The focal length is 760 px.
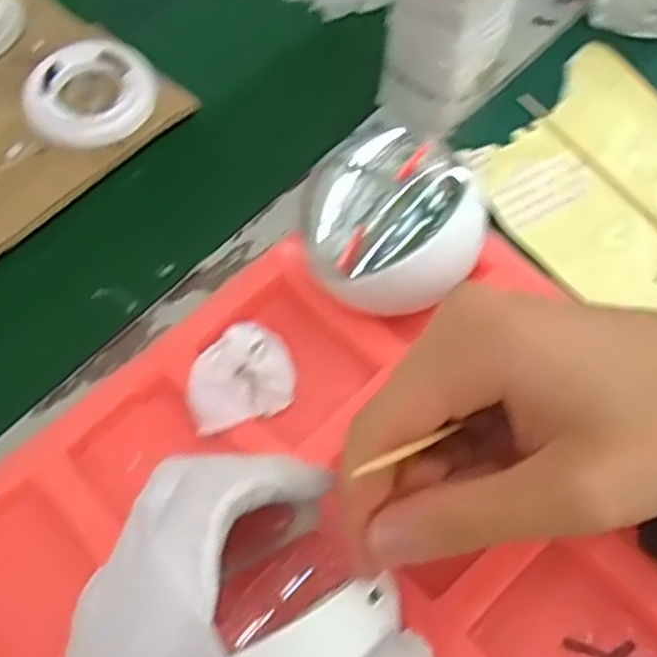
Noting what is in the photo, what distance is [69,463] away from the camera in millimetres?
305

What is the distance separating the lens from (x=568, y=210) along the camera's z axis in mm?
398

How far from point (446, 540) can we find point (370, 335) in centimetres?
13.6

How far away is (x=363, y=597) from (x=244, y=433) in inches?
3.99

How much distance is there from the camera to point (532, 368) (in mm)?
209

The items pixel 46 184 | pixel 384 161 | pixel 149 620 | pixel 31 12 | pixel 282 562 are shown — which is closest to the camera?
pixel 149 620

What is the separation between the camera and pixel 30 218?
1.308ft

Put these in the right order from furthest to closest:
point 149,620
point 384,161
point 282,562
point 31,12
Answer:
point 31,12 > point 384,161 > point 282,562 > point 149,620

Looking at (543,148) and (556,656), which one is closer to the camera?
(556,656)

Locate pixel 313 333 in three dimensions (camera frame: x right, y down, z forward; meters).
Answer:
(-0.007, 0.002, 0.343)

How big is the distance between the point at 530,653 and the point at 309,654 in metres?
0.11

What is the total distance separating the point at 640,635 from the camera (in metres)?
0.29

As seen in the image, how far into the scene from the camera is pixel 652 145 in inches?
16.40

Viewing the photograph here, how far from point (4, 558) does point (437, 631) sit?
166 millimetres

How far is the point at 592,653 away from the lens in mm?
290

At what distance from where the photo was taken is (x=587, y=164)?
0.41 m

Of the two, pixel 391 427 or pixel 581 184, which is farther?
pixel 581 184

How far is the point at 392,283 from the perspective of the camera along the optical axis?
32.3 centimetres

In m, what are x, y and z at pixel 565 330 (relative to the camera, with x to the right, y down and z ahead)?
(0.063, 0.001, 0.209)

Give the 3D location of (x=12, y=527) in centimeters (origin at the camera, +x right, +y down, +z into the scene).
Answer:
(-12.5, 7.8, 29.3)

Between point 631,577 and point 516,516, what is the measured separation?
0.10 meters

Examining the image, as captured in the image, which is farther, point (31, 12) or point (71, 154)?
point (31, 12)

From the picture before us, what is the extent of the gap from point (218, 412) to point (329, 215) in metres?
0.09
